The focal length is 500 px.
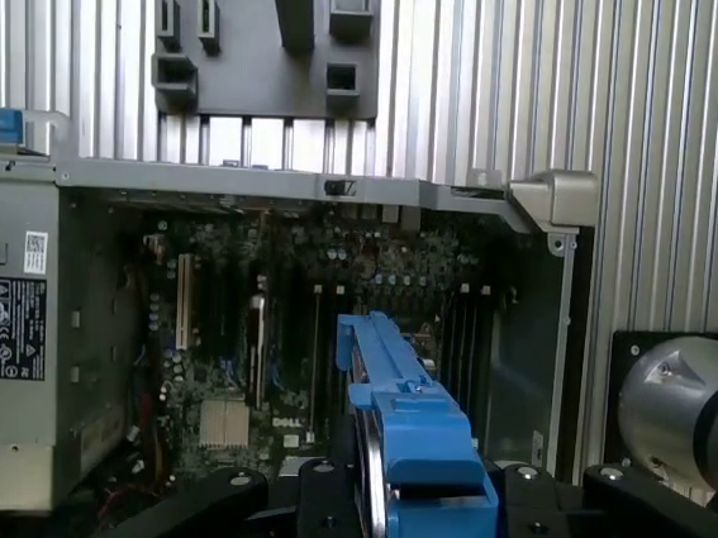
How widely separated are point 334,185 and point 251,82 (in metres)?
0.21

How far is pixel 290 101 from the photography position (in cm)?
47.0

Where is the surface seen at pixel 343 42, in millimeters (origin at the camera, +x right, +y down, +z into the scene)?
(-14, -212, 473)

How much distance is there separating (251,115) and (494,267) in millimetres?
270

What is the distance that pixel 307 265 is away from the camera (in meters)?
0.47

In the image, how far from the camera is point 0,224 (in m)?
0.30

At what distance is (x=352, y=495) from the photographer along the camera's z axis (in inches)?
4.00

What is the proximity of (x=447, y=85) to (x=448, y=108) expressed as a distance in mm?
22

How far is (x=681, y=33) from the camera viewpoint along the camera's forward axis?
515 mm

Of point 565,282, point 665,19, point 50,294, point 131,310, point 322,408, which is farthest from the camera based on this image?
point 665,19

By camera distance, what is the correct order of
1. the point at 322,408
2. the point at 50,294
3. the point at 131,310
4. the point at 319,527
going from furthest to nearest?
the point at 322,408 → the point at 131,310 → the point at 50,294 → the point at 319,527

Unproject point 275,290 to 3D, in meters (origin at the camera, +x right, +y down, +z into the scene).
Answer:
(-0.078, 0.020, 0.465)

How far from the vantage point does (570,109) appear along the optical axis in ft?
1.65

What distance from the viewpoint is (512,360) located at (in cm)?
44.3

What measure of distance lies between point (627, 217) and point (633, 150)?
2.67 inches

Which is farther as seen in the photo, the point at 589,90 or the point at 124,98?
the point at 589,90

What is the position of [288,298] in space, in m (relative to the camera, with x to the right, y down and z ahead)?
(-0.066, 0.027, 0.466)

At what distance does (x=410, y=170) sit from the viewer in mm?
490

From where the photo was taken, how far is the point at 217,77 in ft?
1.52

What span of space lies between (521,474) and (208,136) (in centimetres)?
43.5

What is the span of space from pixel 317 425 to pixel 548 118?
0.38m

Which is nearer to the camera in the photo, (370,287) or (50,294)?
(50,294)
